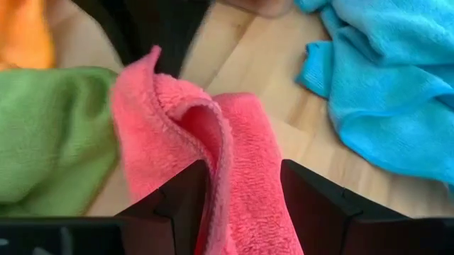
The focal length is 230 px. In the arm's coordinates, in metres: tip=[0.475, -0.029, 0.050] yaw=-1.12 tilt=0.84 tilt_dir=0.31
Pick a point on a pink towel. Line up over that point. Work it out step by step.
Pink towel: pixel (237, 163)
Where the gripper would land: (234, 183)
Gap right in the picture ≈ 0.003 m
Gap up in the picture ≈ 0.012 m
Picture right, in the arm's axes = (cos(yaw), sin(yaw)) = (cos(-1.12), sin(-1.12)) = (0.436, -0.900)
Picture up, in the arm's axes = (-sin(yaw), cos(yaw)) = (0.900, 0.436)
Move = gap right × picture right + gap up × picture up = 0.003 × (0.436, -0.900) + 0.012 × (0.900, 0.436) = (0.012, 0.003) m
Goal = tip + move = (0.475, -0.029) + (0.012, 0.003) = (0.487, -0.026) m
Distance to move = √(0.012² + 0.003²) = 0.012 m
Lined up before the move (within 0.02 m)? 0.012 < 0.02, so yes
